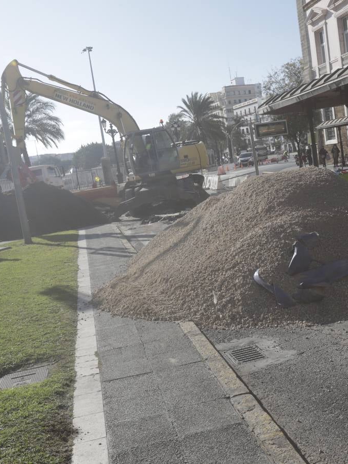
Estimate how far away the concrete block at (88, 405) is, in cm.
436.3
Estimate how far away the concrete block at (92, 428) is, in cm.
395.7
